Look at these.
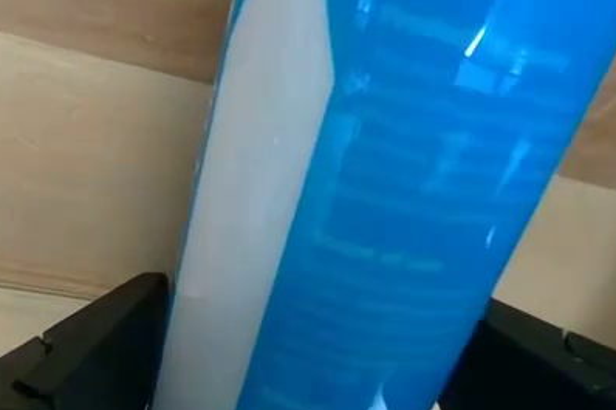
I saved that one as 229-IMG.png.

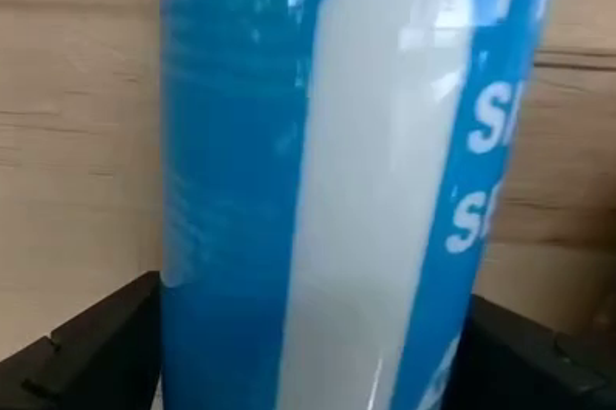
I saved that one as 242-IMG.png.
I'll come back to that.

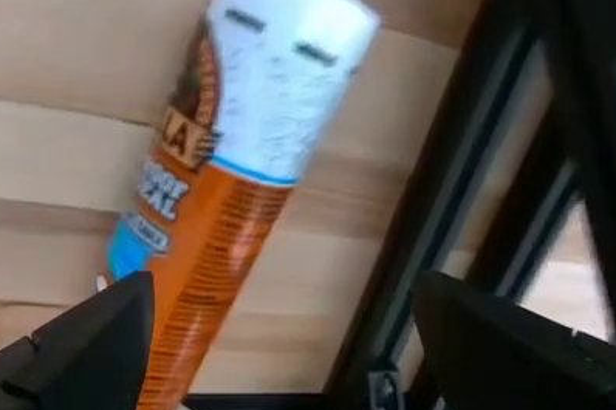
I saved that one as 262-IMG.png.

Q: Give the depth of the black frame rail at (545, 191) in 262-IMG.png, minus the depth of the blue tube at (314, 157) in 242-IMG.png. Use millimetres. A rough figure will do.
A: 155 mm
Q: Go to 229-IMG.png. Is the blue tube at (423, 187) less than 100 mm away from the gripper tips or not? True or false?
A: true
